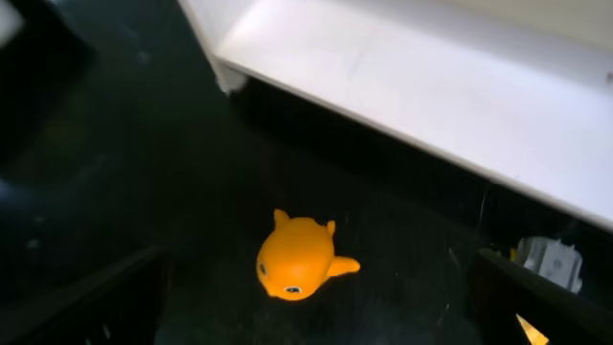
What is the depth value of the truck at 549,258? 28.6cm.
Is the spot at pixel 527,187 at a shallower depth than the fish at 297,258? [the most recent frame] No.
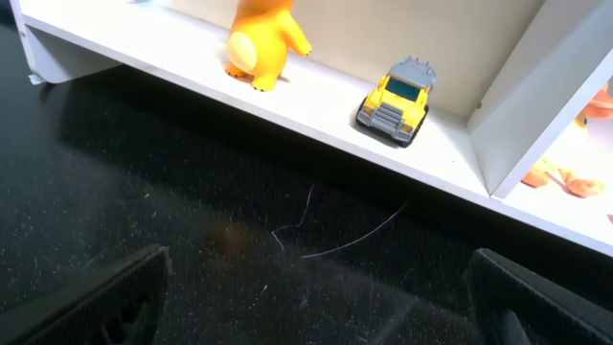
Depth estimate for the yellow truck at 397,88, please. 29.8cm.
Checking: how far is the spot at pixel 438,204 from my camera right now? 41.7cm.
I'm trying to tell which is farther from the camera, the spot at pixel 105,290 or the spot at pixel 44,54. The spot at pixel 44,54.
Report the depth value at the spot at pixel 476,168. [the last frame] 32.4cm.
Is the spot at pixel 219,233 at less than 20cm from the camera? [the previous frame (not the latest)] No.
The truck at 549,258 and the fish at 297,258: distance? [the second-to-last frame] 23.8cm.
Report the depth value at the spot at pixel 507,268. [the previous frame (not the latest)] 8.0cm.
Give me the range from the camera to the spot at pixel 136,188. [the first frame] 42.2cm.
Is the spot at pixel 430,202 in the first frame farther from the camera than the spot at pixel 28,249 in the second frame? Yes.
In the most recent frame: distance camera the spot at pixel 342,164 43.1cm.
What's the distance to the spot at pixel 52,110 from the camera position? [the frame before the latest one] 48.8cm.
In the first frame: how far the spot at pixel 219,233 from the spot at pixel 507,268 35.0cm.
